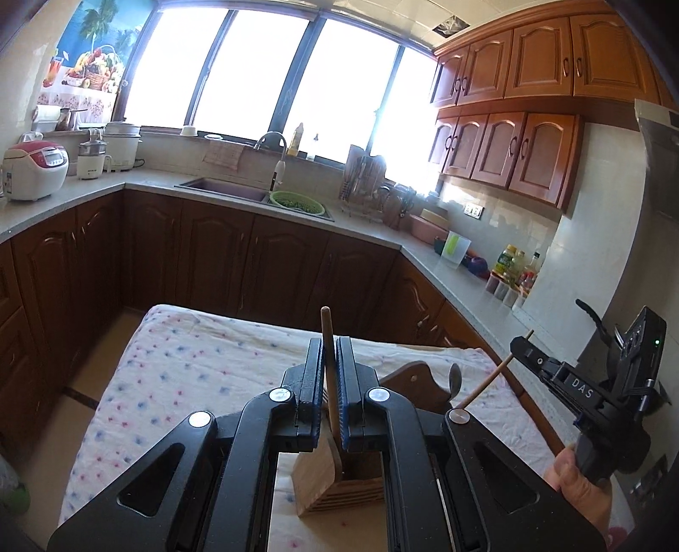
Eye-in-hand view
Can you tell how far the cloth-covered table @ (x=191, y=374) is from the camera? 31.6 centimeters
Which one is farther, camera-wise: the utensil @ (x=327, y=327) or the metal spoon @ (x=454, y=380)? The metal spoon
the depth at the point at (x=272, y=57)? 133.1 centimeters
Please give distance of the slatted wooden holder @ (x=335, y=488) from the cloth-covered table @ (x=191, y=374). 26.1 centimeters
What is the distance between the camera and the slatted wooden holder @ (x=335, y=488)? 14.5 centimeters
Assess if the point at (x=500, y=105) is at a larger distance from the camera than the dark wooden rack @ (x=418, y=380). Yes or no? Yes
